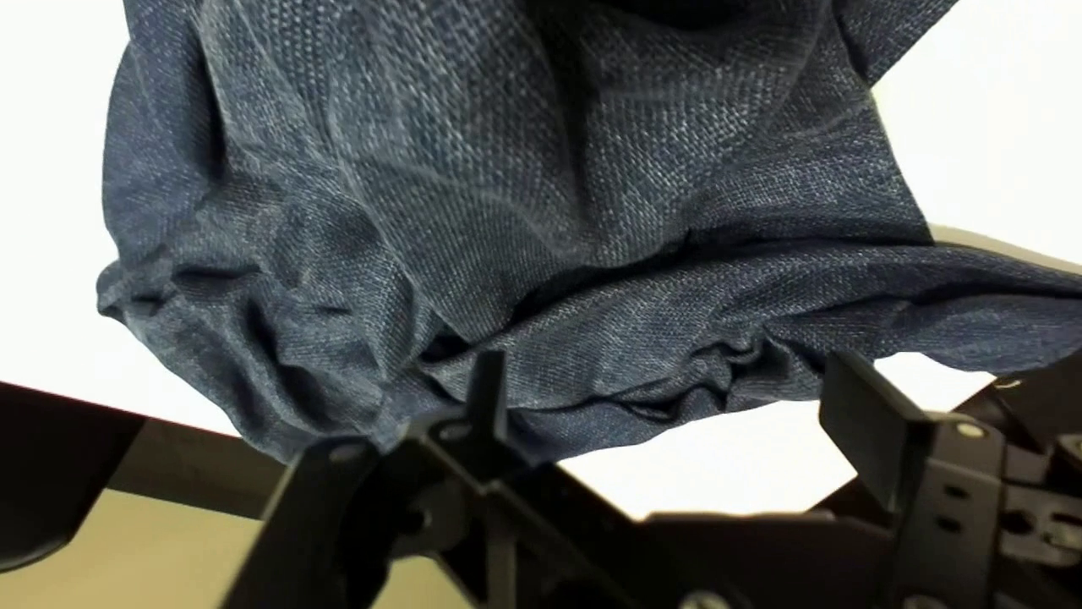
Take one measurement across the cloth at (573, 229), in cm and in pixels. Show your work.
Actual span: about 55.7 cm
Opposite edges: (109, 229), (927, 229)
Apparent span = 927 - 109 = 818 px
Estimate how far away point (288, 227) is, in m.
0.43
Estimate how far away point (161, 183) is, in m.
0.41
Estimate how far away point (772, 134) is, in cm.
34.2
